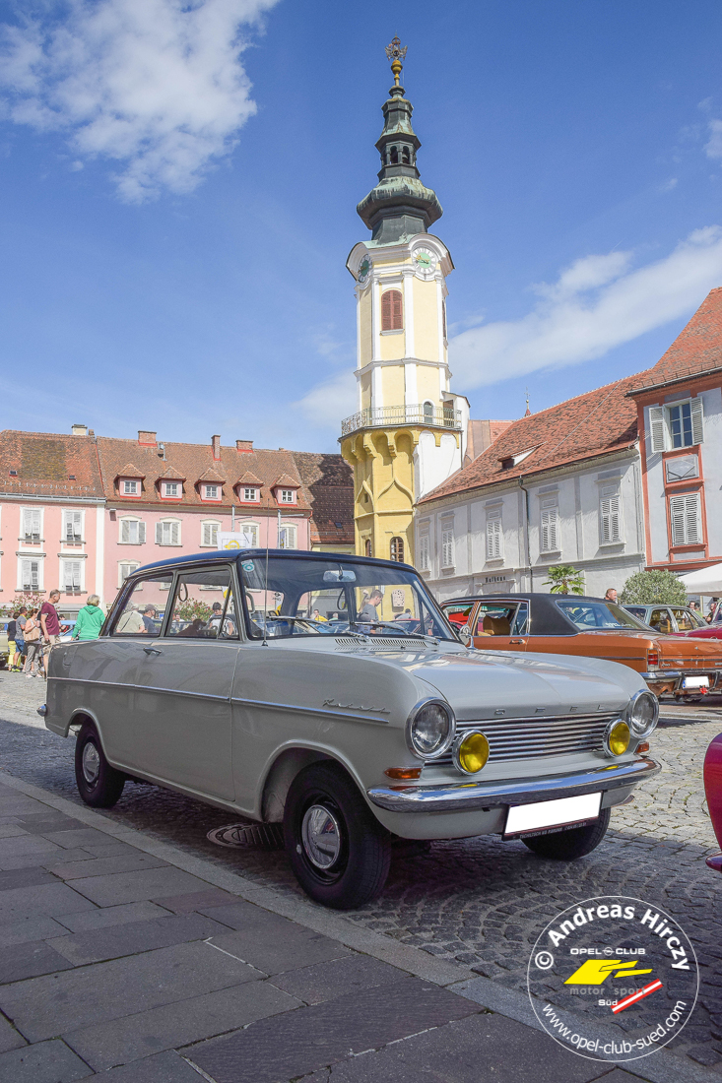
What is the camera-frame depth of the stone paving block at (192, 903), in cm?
388.7
